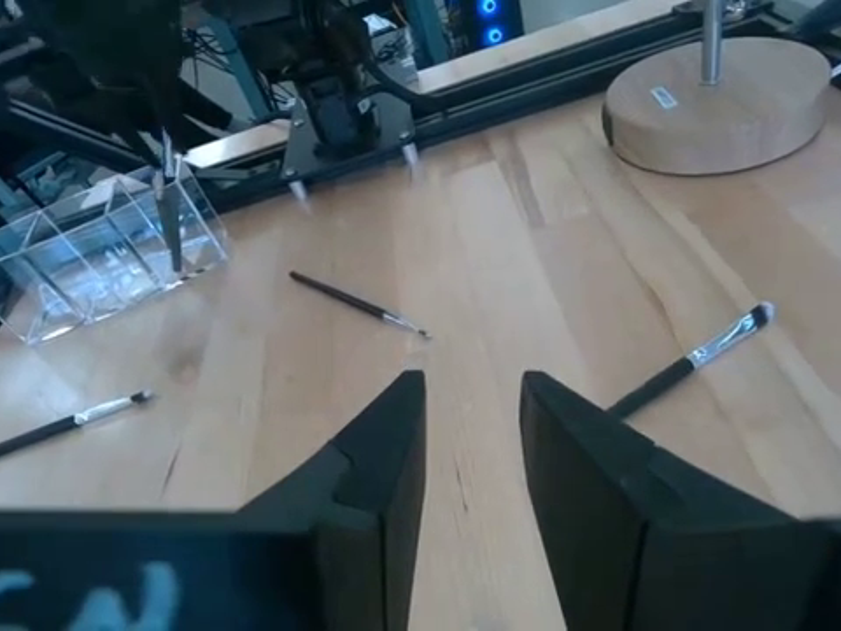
<question>Does the TCP fall short of the thin brush at (172,216) after 540 mm along its heading?</question>
<answer>no</answer>
<question>Relative to my fingertips, how far to the side is the thin brush at (172,216)? No need to be exact. Use a full sentence.</question>
<answer>In the left-right direction, the thin brush at (172,216) is displaced from the claw by 211 mm left.</answer>
<question>Lateral shift needed to align the end effector with the silver ferrule at (722,340)? No need to be exact. Use a full sentence.</question>
<answer>The sideways correction needed to align the end effector with the silver ferrule at (722,340) is 140 mm right.</answer>
<question>How deep is the silver ferrule at (722,340) relative to the fingertips, in the gripper's pointing direction? No need to be exact. Use a full sentence.</question>
<answer>Ignoring sideways offset, the silver ferrule at (722,340) is ahead of the fingertips along the gripper's axis by 158 mm.</answer>
